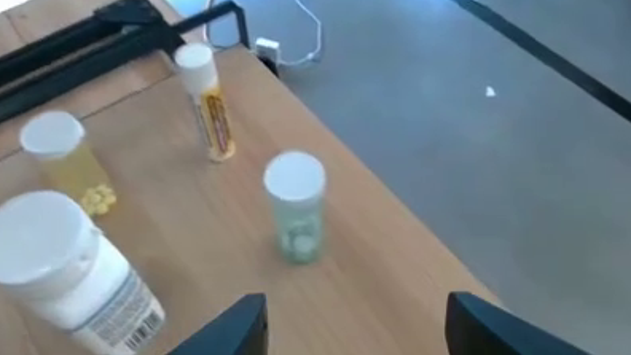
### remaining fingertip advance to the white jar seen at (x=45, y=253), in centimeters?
Roughly 7.0 centimeters

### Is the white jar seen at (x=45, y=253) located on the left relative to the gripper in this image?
Yes

